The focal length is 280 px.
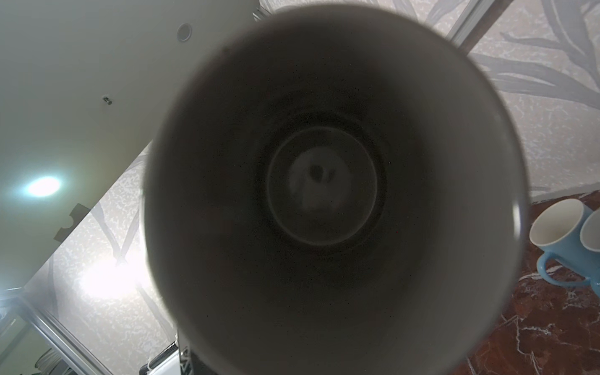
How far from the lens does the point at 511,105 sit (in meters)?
0.558

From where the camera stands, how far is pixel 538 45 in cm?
44.1

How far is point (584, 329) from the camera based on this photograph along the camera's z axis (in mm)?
374

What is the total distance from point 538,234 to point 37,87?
1637 millimetres

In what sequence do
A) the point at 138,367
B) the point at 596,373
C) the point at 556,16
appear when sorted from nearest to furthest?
the point at 596,373
the point at 556,16
the point at 138,367

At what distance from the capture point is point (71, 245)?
83.2 cm

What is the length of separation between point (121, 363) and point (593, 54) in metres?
1.165

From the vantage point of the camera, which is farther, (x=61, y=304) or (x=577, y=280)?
(x=61, y=304)

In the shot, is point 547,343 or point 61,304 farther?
point 61,304

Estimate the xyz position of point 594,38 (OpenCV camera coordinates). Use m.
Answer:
(0.423, -0.200, 0.384)

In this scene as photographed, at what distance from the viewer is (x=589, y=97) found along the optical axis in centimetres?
44.4

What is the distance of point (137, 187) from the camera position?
33.63 inches

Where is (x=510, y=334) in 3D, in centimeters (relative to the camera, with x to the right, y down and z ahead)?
(37.9, 24.7, 48.1)

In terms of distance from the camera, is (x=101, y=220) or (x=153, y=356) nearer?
(x=153, y=356)

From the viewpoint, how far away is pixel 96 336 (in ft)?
2.587

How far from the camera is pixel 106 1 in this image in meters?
1.177

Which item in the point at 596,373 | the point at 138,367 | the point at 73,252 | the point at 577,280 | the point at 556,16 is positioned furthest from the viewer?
the point at 73,252

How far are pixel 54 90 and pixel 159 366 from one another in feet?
4.295

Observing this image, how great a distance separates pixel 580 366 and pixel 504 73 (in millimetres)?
457

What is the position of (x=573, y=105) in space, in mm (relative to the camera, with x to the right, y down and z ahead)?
(482, -135, 471)

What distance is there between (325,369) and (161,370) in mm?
402

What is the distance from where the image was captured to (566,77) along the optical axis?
447mm

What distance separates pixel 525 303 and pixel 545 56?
406 millimetres
